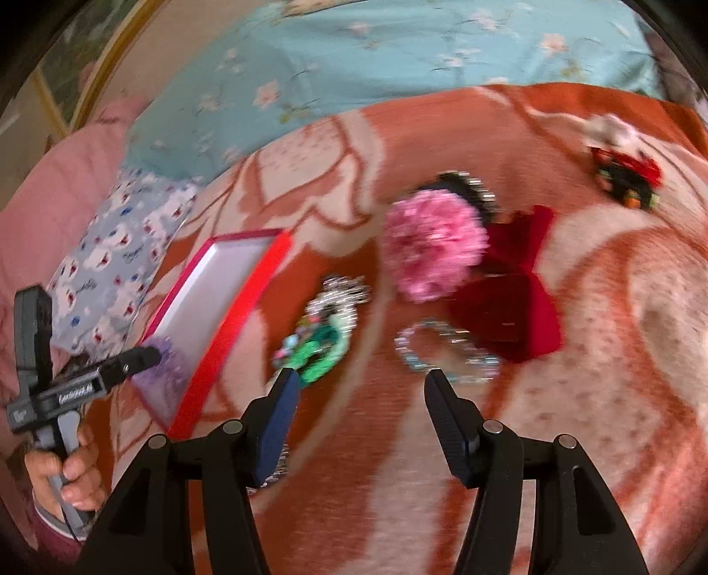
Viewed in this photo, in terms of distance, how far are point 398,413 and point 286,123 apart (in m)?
0.557

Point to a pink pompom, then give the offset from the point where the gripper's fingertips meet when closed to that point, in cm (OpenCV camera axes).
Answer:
[434,248], offset (5.1, -7.6, 5.5)

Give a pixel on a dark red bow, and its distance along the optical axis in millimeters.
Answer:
(518, 305), 150 millimeters

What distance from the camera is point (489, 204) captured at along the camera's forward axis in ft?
0.679

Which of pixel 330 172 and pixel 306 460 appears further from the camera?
pixel 330 172

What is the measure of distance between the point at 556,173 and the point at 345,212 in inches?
10.68

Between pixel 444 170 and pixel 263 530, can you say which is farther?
pixel 444 170

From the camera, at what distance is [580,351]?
125 mm

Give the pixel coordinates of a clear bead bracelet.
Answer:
[443, 354]

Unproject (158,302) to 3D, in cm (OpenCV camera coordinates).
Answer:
(-40.6, -0.5, 44.3)

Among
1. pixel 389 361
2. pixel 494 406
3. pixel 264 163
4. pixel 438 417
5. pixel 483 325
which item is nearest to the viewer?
pixel 438 417

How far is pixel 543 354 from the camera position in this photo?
130 millimetres

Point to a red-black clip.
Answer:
(629, 177)

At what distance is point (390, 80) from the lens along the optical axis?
0.364m

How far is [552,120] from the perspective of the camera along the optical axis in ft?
0.835

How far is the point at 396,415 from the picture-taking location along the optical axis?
0.161m

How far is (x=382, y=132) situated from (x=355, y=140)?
0.048 meters

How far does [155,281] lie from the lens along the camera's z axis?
51.2 centimetres

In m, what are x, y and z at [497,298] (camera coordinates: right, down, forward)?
(0.092, -0.004, 0.166)

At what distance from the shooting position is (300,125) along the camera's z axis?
1.507 ft

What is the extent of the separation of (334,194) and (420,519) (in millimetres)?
394
